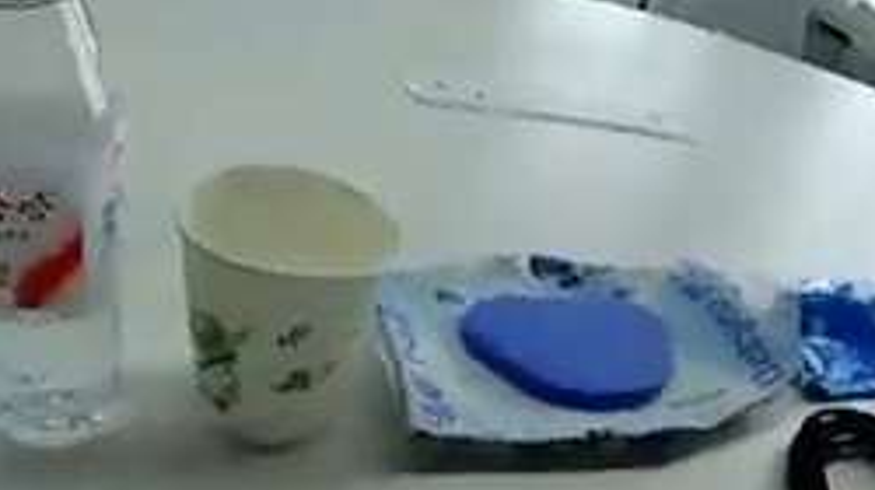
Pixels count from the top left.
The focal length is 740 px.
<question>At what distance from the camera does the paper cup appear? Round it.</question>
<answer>26 centimeters</answer>
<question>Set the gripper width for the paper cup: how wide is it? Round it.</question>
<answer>6 centimeters</answer>
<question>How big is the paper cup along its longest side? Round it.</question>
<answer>9 centimeters</answer>
